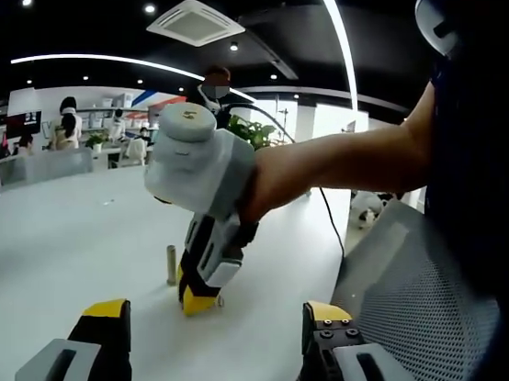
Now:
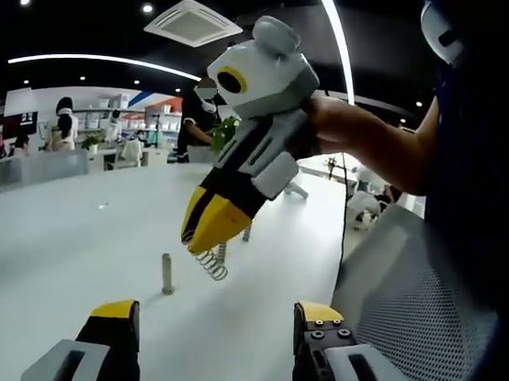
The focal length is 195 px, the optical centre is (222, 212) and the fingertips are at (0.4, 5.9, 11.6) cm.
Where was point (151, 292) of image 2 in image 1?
[155, 284]
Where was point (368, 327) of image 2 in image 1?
[369, 320]
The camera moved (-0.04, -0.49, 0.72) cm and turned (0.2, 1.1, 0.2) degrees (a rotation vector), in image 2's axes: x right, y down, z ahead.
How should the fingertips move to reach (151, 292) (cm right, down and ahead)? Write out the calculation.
In image 1: (155, 284)
Lens distortion: too large to triangulate
Depth by eye ≈ 23.4 cm
Right of the camera ≈ -9.5 cm
Down from the camera ≈ 10.7 cm
Offset = (right, down, depth) - fingertips = (-9.5, 10.7, 23.4) - (0.4, 5.9, 11.6) = (-9.9, 4.8, 11.8) cm
Between the fingers? no
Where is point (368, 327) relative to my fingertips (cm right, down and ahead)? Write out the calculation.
In image 1: (369, 320)
Lens distortion: too large to triangulate
Depth by eye ≈ 15.1 cm
Right of the camera ≈ 17.4 cm
Down from the camera ≈ 13.6 cm
Offset = (right, down, depth) - fingertips = (17.4, 13.6, 15.1) - (0.4, 5.9, 11.6) = (17.0, 7.7, 3.5) cm
Between the fingers? no
